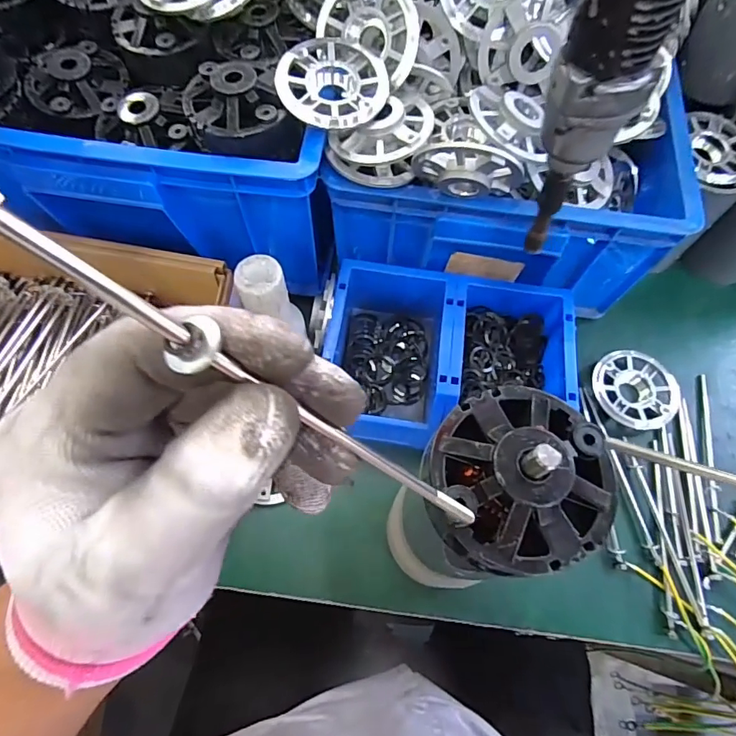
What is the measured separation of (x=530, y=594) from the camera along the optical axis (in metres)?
0.383

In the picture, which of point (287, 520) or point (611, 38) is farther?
point (287, 520)

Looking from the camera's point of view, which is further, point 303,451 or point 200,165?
point 200,165

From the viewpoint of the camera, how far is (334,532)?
40.2 centimetres

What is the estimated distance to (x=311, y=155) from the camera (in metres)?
0.347

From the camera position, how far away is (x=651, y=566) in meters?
0.392

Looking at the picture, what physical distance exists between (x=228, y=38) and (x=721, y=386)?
0.551 m

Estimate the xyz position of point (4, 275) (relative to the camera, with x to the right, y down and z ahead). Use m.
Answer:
(-0.353, -0.090, 0.463)

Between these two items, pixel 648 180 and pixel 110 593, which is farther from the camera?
pixel 648 180

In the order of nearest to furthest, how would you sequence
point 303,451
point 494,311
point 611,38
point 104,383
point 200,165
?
point 104,383
point 303,451
point 611,38
point 200,165
point 494,311

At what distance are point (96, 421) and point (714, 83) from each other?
596 millimetres

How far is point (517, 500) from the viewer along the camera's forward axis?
0.586ft

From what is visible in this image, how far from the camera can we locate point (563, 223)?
366 mm

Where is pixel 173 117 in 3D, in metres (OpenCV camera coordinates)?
(-0.152, -0.196, 0.370)

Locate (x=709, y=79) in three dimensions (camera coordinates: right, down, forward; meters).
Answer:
(0.331, -0.279, 0.446)

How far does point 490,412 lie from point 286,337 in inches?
4.93

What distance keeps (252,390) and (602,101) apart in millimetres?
196

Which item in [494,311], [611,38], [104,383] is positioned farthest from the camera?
[494,311]

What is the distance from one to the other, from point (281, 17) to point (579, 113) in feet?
0.972

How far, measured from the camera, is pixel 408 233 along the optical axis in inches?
16.47

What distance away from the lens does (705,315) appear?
1.613 ft

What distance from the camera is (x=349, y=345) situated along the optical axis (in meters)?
0.466

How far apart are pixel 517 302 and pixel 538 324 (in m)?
0.035
